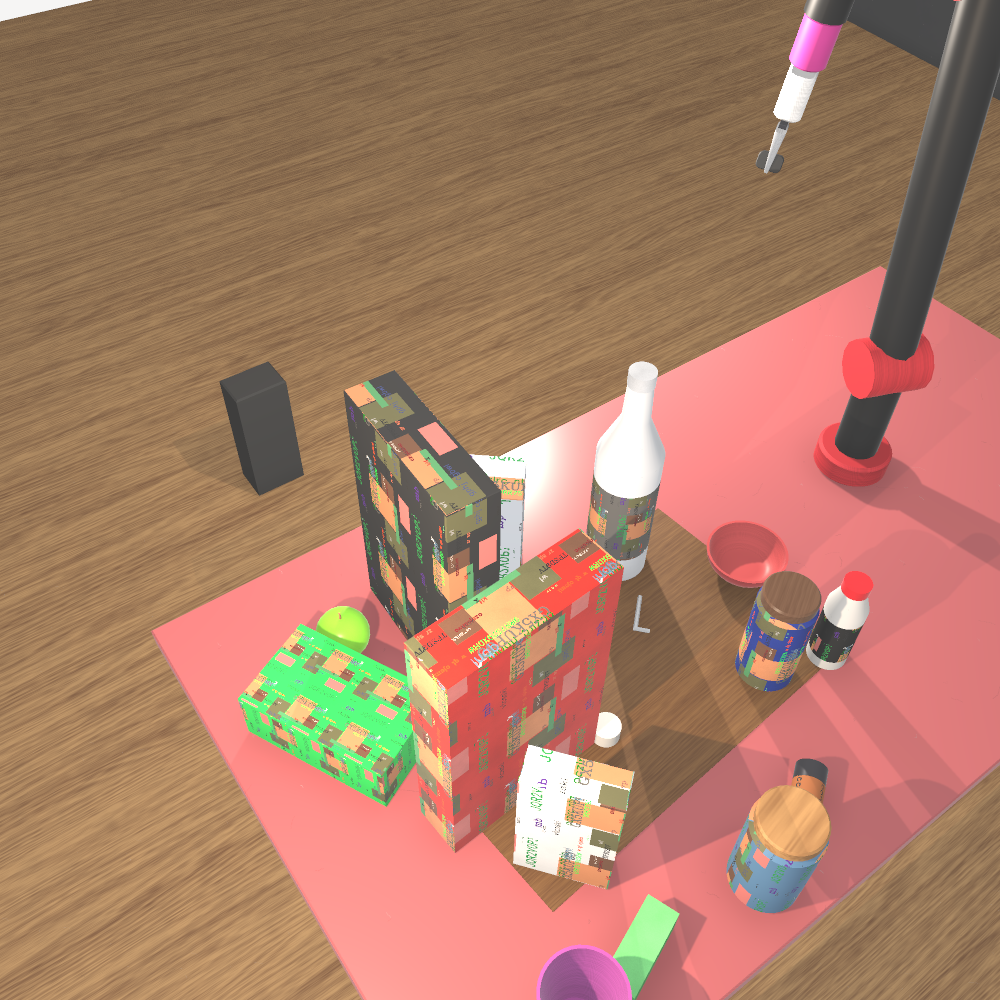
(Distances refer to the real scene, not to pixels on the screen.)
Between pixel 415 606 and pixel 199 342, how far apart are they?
2.067 m

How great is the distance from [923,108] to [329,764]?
3.870 m

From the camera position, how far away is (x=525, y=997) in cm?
89.7

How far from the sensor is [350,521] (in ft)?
7.992

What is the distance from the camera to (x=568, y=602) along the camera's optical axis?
2.669ft

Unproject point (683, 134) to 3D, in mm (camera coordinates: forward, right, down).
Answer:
(3743, 689, -1372)

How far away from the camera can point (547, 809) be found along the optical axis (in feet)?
2.857

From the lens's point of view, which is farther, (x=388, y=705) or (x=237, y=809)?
(x=237, y=809)

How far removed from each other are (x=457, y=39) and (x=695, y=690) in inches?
152.05

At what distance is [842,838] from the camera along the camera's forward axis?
3.281 feet

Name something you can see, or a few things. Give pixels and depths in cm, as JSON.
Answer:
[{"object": "block", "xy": [645, 941], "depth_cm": 89.5}, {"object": "bottle", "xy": [840, 621], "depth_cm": 106.7}]

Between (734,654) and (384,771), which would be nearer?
(384,771)

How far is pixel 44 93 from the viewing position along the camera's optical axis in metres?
3.895

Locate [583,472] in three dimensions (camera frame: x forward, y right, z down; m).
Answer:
(1.336, 0.112, -0.037)

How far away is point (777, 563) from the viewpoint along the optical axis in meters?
1.215

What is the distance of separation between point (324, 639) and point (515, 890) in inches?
12.73

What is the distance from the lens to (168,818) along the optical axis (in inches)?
75.71

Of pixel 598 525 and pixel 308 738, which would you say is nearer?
pixel 308 738
